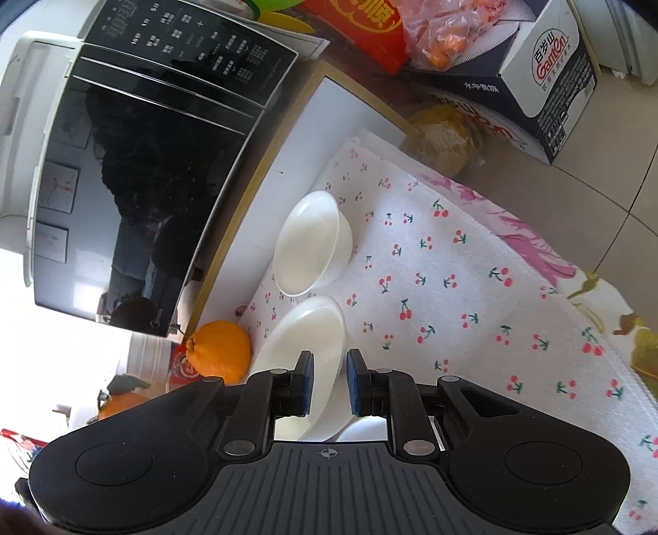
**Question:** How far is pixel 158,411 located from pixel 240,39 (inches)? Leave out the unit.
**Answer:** 13.4

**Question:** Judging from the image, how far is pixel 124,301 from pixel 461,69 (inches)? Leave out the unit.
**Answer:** 23.5

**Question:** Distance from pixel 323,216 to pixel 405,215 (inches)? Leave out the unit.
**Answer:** 3.9

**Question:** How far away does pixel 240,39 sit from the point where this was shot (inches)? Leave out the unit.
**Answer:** 9.3

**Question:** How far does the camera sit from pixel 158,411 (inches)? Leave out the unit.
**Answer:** 2.6

